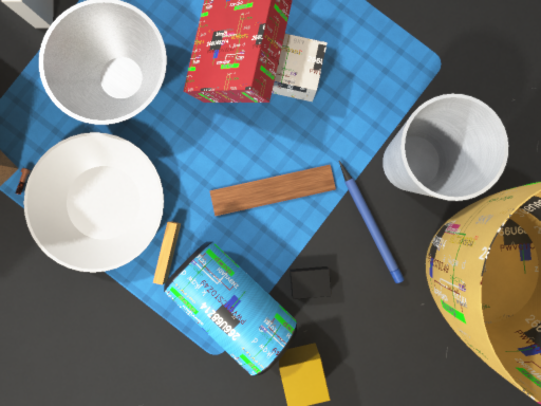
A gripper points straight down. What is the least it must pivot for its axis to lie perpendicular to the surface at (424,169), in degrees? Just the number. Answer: 0
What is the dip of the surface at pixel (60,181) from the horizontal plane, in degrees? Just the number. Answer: 32
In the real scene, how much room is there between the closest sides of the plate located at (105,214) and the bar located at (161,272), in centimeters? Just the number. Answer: 0.9
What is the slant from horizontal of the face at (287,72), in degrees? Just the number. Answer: 0
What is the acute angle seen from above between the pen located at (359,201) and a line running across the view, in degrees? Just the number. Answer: 64
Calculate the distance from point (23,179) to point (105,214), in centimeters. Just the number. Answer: 9.4
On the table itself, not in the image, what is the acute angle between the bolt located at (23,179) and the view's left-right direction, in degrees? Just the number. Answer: 70
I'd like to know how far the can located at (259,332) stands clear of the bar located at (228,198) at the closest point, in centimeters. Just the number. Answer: 3.1
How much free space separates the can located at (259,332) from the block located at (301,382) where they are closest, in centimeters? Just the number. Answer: 1.2
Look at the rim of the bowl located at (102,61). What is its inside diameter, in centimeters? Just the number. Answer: 11.5
